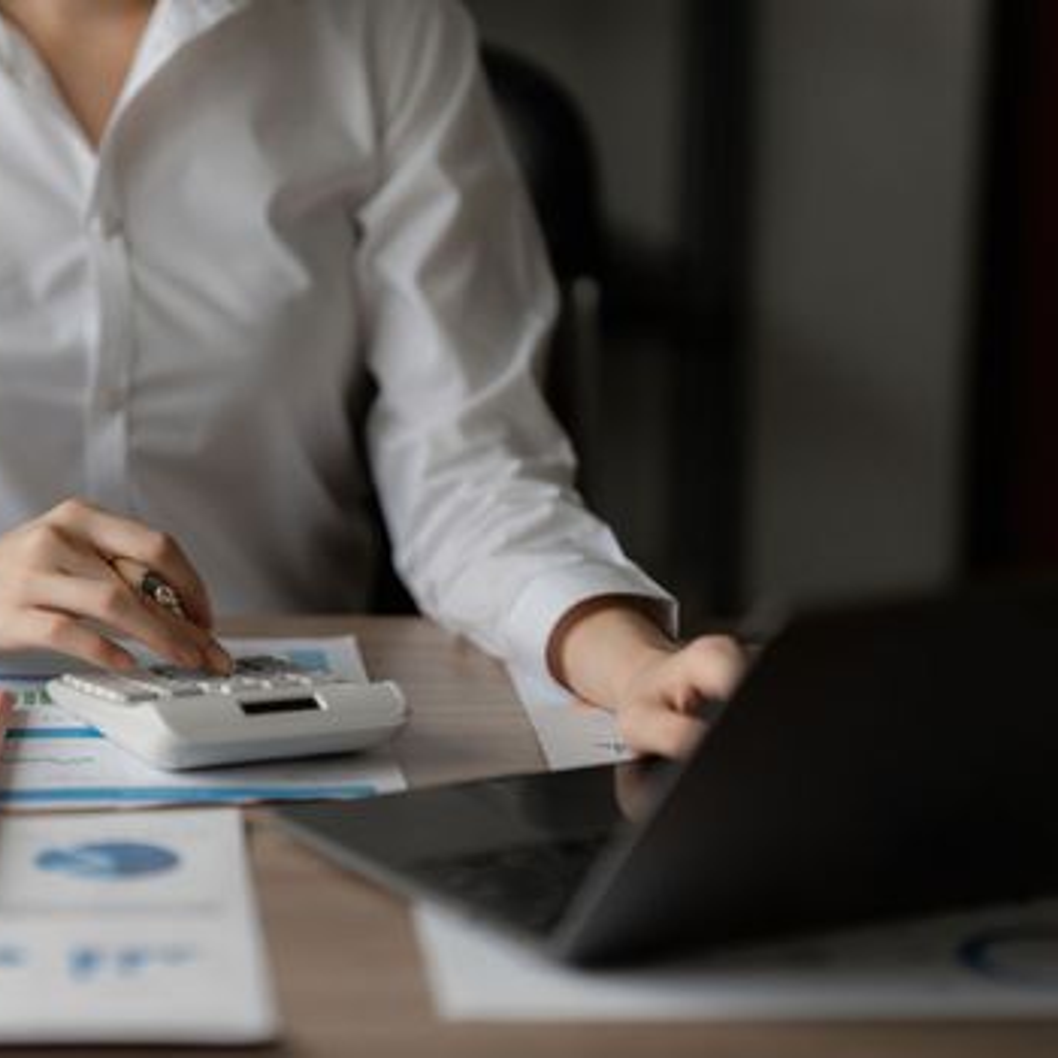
The shirt cuff at 557,606 — depth? Give it in m. Roughly is fine.
1.9 metres
